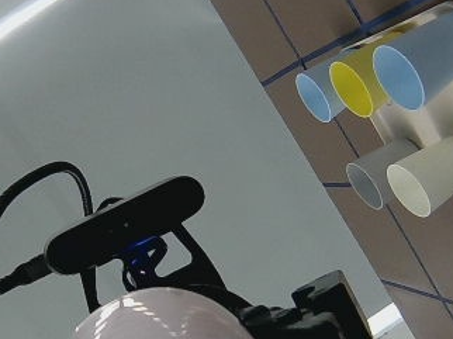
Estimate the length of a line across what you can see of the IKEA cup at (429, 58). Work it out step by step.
Real span ~ 6.3 cm
Edges: (413, 30), (444, 86)
Span in pixels = sqrt((444 - 413)**2 + (86 - 30)**2) = 64 px
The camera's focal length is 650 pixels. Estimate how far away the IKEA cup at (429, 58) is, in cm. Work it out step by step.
Distance = focal length * real span / span in pixels = 650 * 6.3 / 64 = 64.0 cm
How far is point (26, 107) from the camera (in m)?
2.363
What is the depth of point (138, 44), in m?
2.383
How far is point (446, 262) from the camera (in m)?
1.031
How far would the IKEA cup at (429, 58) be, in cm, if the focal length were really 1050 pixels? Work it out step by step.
Distance = focal length * real span / span in pixels = 1050 * 6.3 / 64 = 103.4 cm
